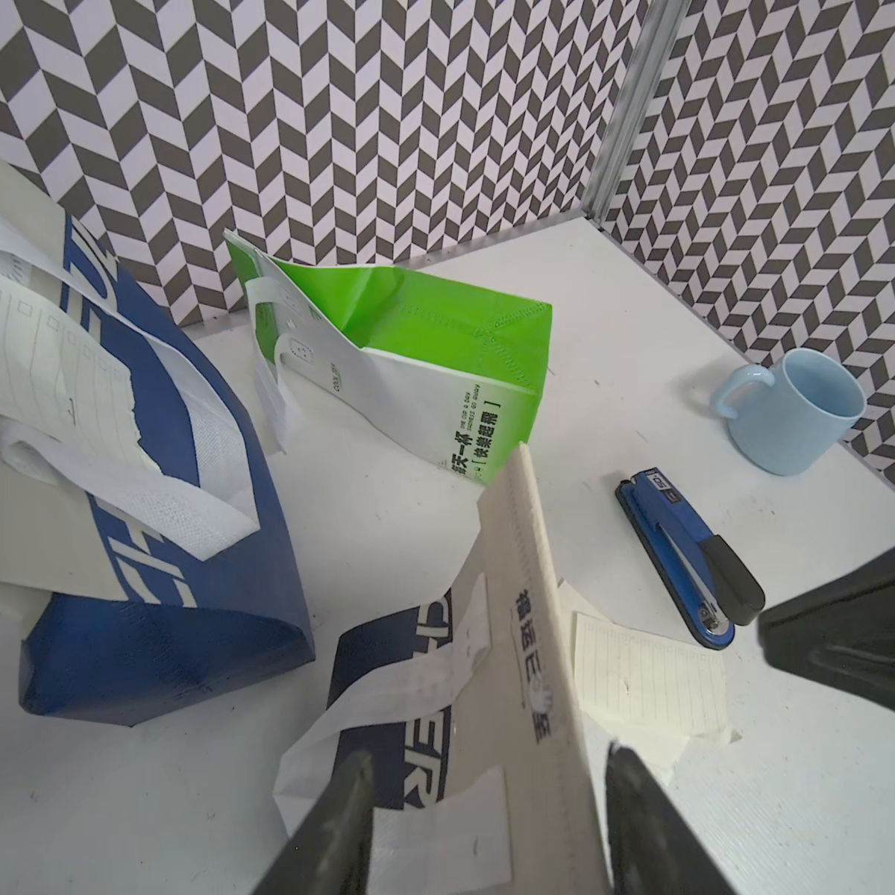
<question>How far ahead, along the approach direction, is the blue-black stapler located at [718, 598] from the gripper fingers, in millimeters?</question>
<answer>252</answer>
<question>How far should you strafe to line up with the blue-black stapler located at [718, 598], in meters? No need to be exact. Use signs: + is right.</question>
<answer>+0.20</answer>
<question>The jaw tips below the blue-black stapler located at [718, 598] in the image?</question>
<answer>yes</answer>
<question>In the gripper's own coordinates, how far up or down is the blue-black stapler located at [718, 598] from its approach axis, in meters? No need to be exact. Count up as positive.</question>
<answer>-0.17</answer>
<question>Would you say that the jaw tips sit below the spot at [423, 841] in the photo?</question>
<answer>no</answer>
